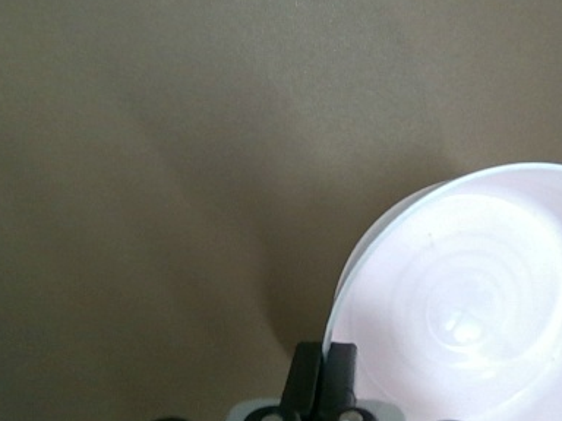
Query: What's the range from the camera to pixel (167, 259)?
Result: 11 inches
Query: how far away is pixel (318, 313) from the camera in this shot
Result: 11 inches
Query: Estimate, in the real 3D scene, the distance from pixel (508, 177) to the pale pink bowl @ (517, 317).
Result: 2 inches
